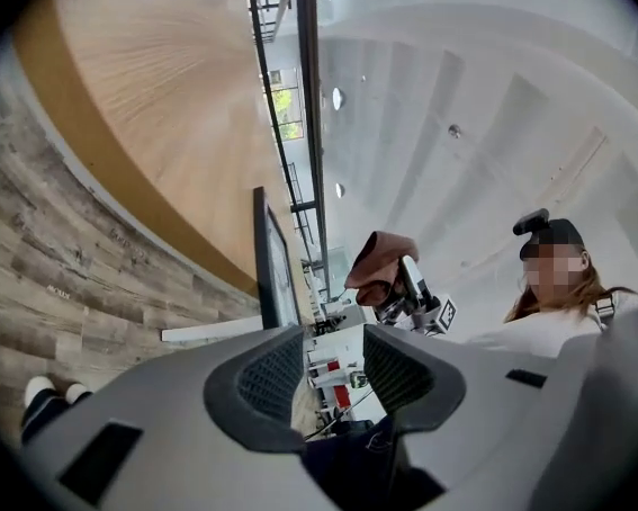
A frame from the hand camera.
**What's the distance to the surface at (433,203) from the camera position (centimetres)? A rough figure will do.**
325

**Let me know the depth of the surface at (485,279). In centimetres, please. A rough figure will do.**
222

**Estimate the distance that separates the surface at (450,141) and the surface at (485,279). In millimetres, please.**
2653

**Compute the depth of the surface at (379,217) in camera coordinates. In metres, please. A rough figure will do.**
5.84

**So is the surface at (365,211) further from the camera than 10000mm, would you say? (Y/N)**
N.

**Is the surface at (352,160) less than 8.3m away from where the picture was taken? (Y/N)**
Y.

